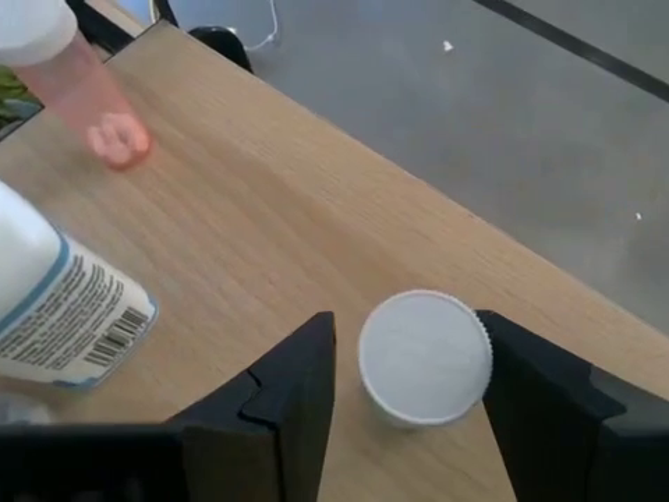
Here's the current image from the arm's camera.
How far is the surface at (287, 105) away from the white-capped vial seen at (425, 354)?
Roughly 0.141 m.
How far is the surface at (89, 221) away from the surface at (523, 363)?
Roughly 0.163 m.
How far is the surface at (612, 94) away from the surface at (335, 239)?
Roughly 1.602 m.
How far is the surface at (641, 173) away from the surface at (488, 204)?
Roughly 0.477 m.
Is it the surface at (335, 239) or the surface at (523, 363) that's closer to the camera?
The surface at (523, 363).
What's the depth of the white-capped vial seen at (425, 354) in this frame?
Roughly 0.085 m.
